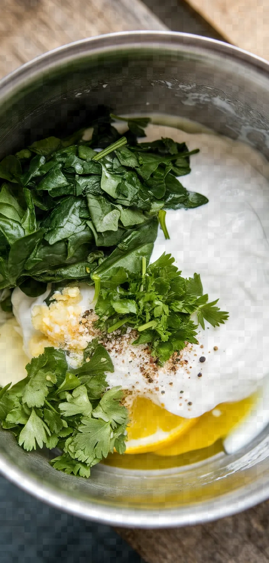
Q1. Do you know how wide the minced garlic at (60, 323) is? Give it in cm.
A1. 3.4 cm

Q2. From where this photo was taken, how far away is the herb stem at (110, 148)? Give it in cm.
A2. 31.1 cm

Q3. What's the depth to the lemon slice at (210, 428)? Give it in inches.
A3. 13.6 in

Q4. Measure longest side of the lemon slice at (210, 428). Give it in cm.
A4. 6.5 cm

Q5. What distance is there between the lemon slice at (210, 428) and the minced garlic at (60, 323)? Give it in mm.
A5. 111 mm

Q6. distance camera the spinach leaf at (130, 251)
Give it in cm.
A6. 31.5 cm

